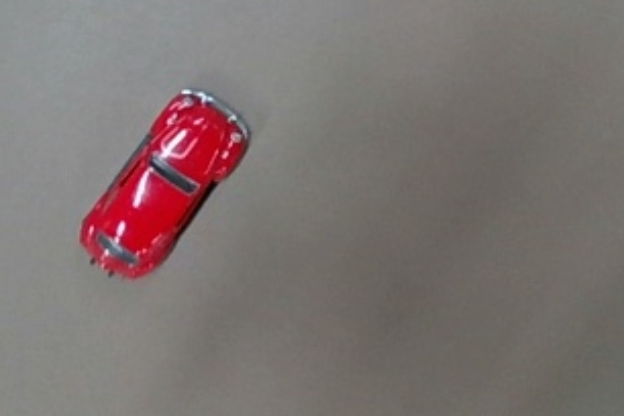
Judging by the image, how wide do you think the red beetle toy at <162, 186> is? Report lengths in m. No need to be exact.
about 0.04m
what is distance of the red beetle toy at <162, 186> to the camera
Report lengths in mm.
about 405mm
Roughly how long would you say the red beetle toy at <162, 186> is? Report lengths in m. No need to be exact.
about 0.11m
